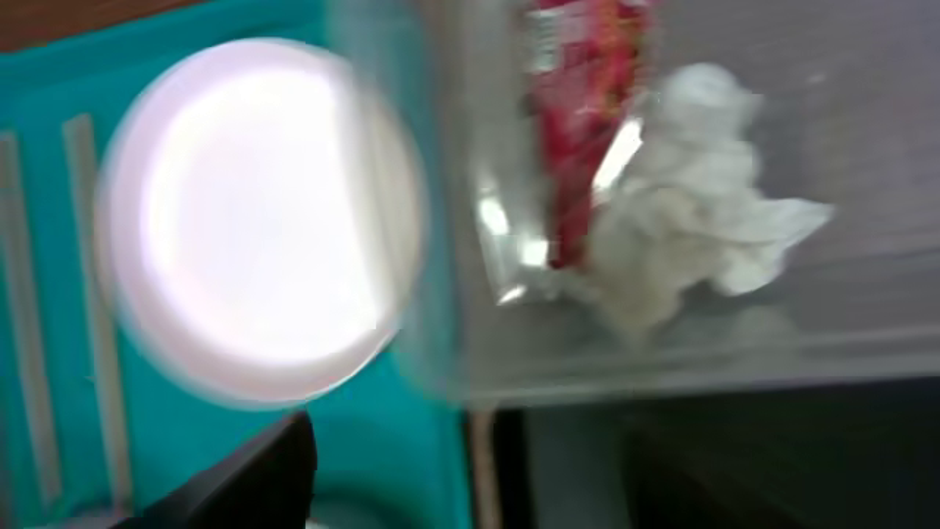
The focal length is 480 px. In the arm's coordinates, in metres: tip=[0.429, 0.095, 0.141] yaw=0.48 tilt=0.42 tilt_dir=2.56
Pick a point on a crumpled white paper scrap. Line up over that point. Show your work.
Crumpled white paper scrap: pixel (691, 237)
Where the gripper would land: (528, 315)
Offset right in the image ~ 0.062 m
Offset up in the image ~ 0.039 m
Image right, in the arm's axes = (cos(yaw), sin(yaw)) = (cos(0.48), sin(0.48)) = (0.887, 0.462)
Image up, in the arm's axes = (-sin(yaw), cos(yaw)) = (-0.462, 0.887)
Move = offset right * image right + offset up * image up = 0.062 * (0.887, 0.462) + 0.039 * (-0.462, 0.887) = (0.037, 0.063) m
New position = tip + move = (0.429, 0.095) + (0.037, 0.063) = (0.466, 0.158) m
Distance to move = sqrt(0.037**2 + 0.063**2) = 0.073 m
Lined up to begin with (within 0.02 m)? 0.073 >= 0.02, so no
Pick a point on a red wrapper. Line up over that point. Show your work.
Red wrapper: pixel (588, 118)
Where the gripper would land: (528, 315)
Offset right in the image ~ 0.025 m
Offset up in the image ~ 0.083 m
Image right, in the arm's axes = (cos(yaw), sin(yaw)) = (cos(0.48), sin(0.48)) = (0.887, 0.462)
Image up, in the arm's axes = (-sin(yaw), cos(yaw)) = (-0.462, 0.887)
Move = offset right * image right + offset up * image up = 0.025 * (0.887, 0.462) + 0.083 * (-0.462, 0.887) = (-0.016, 0.085) m
New position = tip + move = (0.429, 0.095) + (-0.016, 0.085) = (0.413, 0.180) m
Distance to move = sqrt((-0.016)**2 + 0.085**2) = 0.086 m
Lined up to begin with (within 0.02 m)? 0.086 >= 0.02, so no
